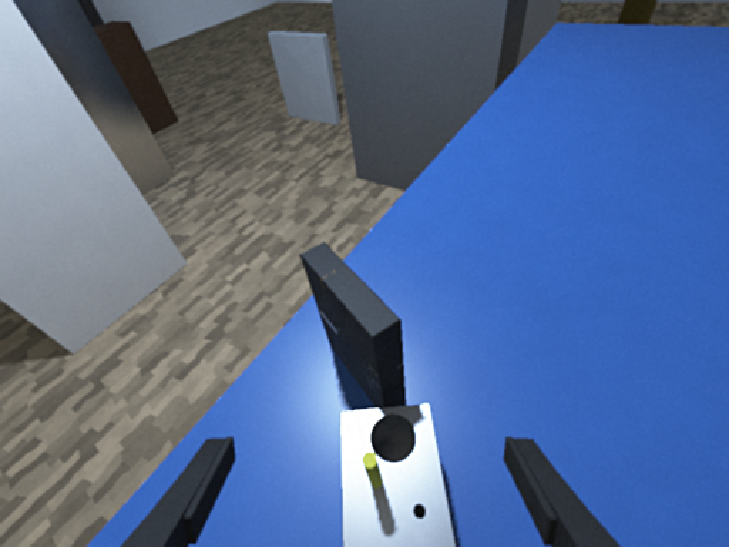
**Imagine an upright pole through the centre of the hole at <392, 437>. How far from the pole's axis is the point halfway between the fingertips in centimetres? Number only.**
4.2

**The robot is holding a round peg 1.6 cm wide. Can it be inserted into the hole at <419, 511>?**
no

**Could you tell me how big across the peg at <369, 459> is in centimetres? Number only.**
0.9

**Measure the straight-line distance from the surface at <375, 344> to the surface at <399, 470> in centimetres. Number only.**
8.4

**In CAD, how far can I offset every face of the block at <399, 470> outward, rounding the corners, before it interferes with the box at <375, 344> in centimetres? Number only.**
1.3

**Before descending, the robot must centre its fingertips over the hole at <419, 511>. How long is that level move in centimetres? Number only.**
1.9

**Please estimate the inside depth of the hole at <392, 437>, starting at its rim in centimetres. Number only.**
5.9

